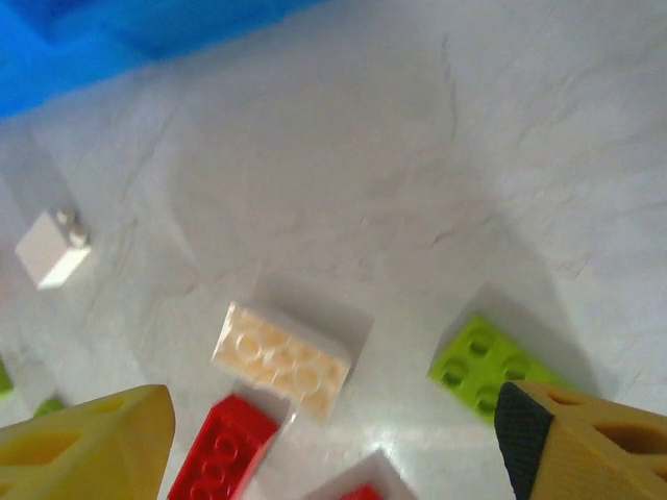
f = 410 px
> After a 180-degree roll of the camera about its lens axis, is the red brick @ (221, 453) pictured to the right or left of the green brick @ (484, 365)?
Right.
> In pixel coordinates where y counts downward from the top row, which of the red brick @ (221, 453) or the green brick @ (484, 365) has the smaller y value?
The green brick.
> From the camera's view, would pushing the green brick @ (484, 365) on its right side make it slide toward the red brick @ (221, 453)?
Yes.
